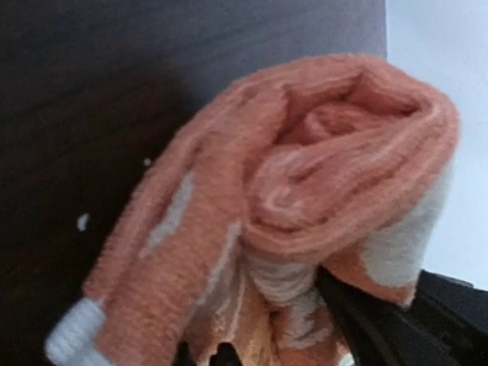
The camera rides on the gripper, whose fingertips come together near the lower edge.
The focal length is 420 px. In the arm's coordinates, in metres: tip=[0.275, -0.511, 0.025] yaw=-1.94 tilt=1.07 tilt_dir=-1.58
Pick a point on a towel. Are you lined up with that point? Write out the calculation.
Towel: pixel (313, 166)
Where the gripper would land, going straight down: (154, 342)
Error right in the picture: about 0.009 m
Error up in the picture: about 0.049 m
Picture right, in the arm's axes = (cos(yaw), sin(yaw)) = (cos(-1.94), sin(-1.94)) = (-0.361, -0.933)
Picture up, in the arm's axes = (-sin(yaw), cos(yaw)) = (0.933, -0.361)
Move = error right * picture right + error up * picture up = 0.009 * (-0.361, -0.933) + 0.049 * (0.933, -0.361) = (0.042, -0.026) m
Goal = tip + move = (0.275, -0.511) + (0.042, -0.026) = (0.317, -0.537) m
Distance to move = sqrt(0.042^2 + (-0.026)^2) = 0.049 m
Lined up (within 0.02 m)? 0.049 >= 0.02, so no
